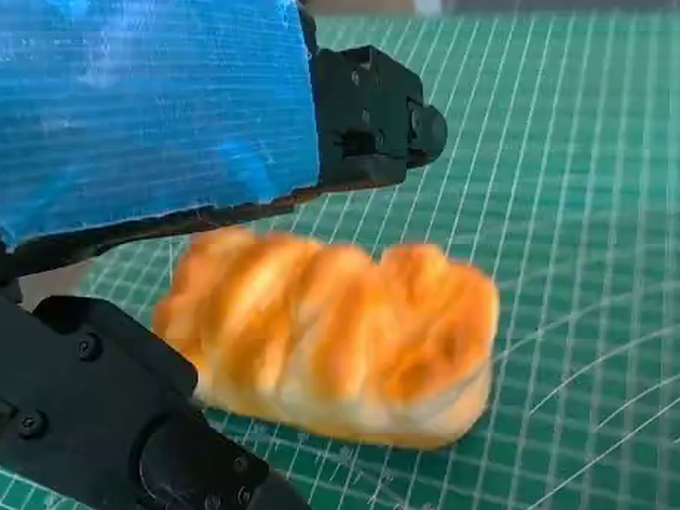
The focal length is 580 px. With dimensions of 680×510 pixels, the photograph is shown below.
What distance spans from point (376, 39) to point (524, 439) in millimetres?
249

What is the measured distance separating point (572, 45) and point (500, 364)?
0.190m

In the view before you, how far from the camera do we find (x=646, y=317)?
0.646ft

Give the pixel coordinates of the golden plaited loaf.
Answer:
[336, 337]

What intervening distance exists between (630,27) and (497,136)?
0.103 metres

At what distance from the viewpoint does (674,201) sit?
0.226 m

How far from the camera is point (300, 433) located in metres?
0.192

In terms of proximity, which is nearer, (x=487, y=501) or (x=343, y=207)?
(x=487, y=501)

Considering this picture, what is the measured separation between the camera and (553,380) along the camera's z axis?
188mm

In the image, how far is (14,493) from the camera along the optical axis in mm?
198

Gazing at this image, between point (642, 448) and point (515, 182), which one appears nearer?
point (642, 448)

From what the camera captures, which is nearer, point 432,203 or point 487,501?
point 487,501

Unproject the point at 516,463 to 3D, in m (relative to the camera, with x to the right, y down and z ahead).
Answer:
(0.054, 0.063, 0.173)

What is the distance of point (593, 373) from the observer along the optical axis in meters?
0.188

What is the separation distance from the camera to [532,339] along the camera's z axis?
200 mm

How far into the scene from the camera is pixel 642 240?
218mm

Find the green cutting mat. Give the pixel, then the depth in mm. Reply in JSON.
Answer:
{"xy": [618, 232], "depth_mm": 222}

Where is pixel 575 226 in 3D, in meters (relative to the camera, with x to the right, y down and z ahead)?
(0.091, -0.011, 0.227)

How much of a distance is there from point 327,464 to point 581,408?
3.24 inches
